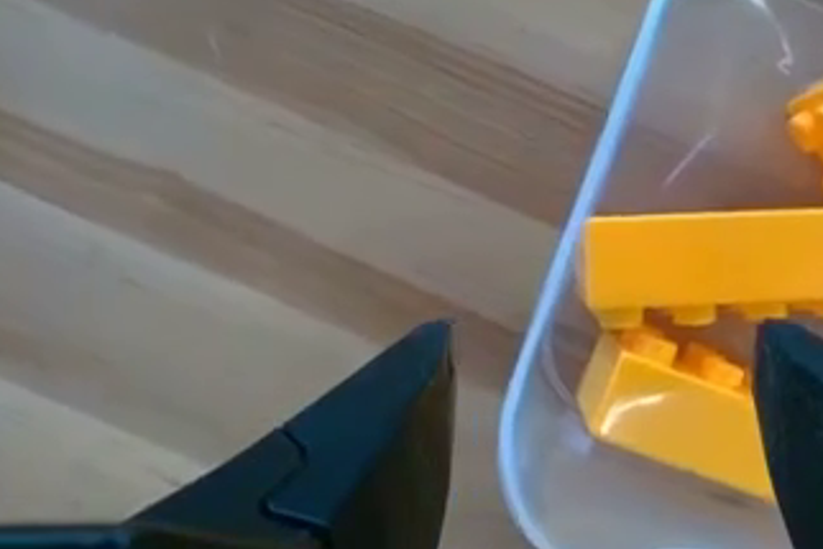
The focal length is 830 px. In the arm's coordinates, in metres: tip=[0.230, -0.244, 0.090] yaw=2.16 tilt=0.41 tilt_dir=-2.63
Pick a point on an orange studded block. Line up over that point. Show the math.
Orange studded block: pixel (663, 399)
Going straight down, the gripper lands at: (563, 309)
Offset right in the image: about 0.020 m
Offset up in the image: about -0.017 m
Image right, in the arm's axes = (cos(yaw), sin(yaw)) = (cos(2.16), sin(2.16)) = (-0.556, 0.831)
Image up, in the arm's axes = (-sin(yaw), cos(yaw)) = (-0.831, -0.556)
Move = offset right * image right + offset up * image up = 0.020 * (-0.556, 0.831) + (-0.017) * (-0.831, -0.556) = (0.003, 0.026) m
Target = tip + move = (0.230, -0.244) + (0.003, 0.026) = (0.233, -0.218) m
Distance to move = sqrt(0.003^2 + 0.026^2) = 0.026 m
Lined up already (within 0.02 m)? 0.026 >= 0.02, so no
